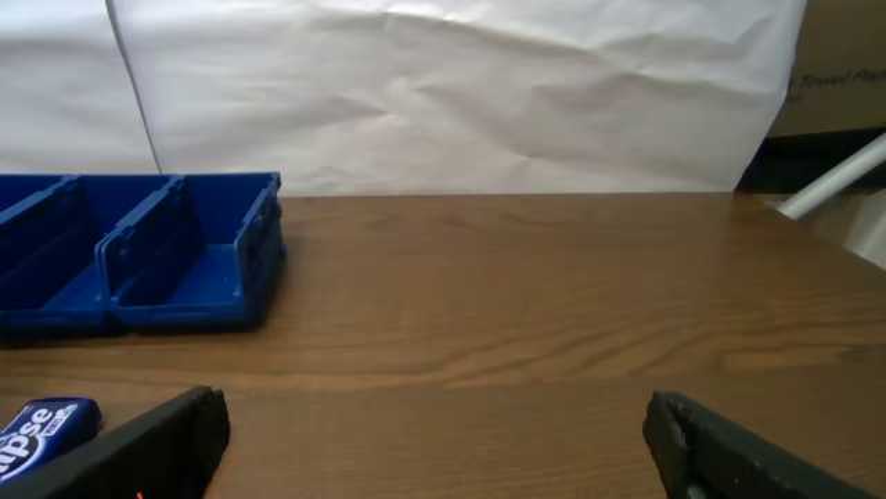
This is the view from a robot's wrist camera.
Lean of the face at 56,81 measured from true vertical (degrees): 2
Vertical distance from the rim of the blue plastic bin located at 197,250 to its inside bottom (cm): 8.1
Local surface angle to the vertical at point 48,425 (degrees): 86
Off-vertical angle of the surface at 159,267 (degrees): 1
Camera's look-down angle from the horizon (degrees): 30
